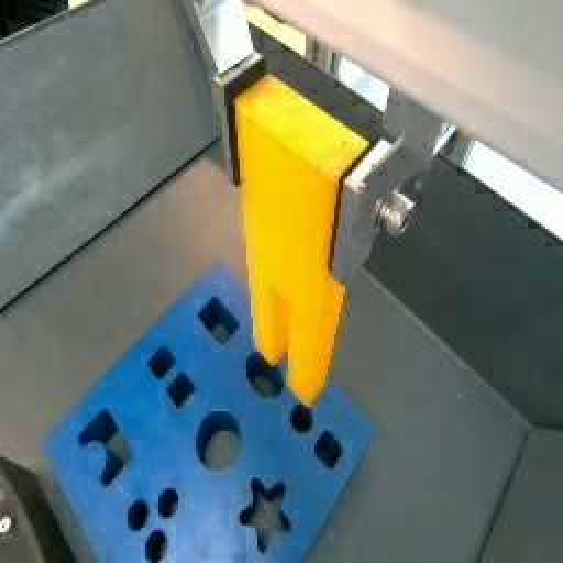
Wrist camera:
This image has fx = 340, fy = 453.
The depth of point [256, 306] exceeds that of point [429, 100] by 13.2 cm.
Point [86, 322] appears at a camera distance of 42.8 cm.
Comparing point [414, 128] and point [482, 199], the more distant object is point [482, 199].
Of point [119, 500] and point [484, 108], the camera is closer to point [484, 108].
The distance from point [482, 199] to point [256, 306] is 24.7 cm.
